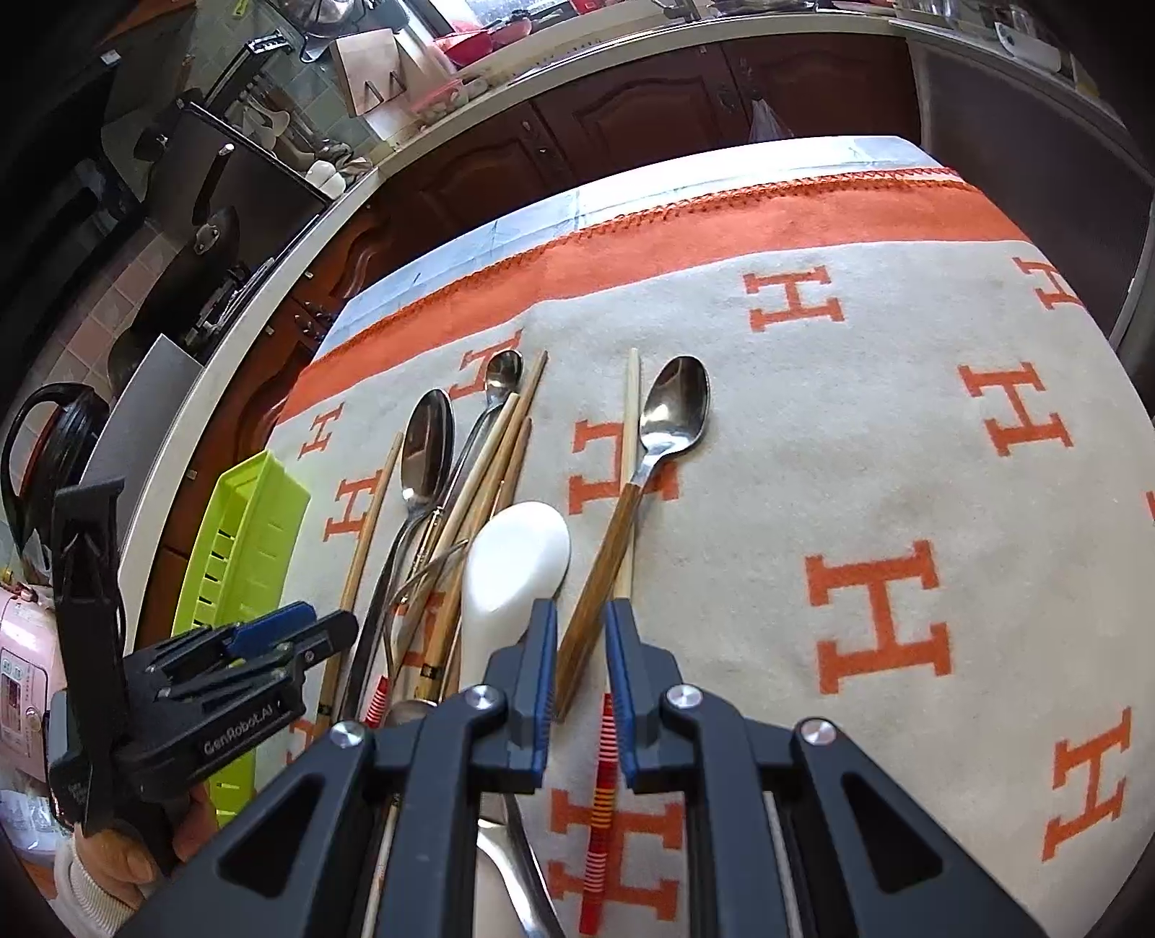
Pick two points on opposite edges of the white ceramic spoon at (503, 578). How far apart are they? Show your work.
Actual size ≈ 6.1 cm
Endpoints: (459, 635), (557, 511)
Size in pixels = √((557 − 459)² + (635 − 511)²) = 158 px
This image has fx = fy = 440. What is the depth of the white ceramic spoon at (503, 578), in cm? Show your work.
Depth = focal length × actual size / size in pixels = 440 × 6.1 / 158 = 17.0 cm
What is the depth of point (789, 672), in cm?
11.5
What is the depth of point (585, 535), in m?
0.168
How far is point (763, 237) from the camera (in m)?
0.207
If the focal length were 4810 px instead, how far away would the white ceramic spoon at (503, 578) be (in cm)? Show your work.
Depth = focal length × actual size / size in pixels = 4810 × 6.1 / 158 = 185.7 cm
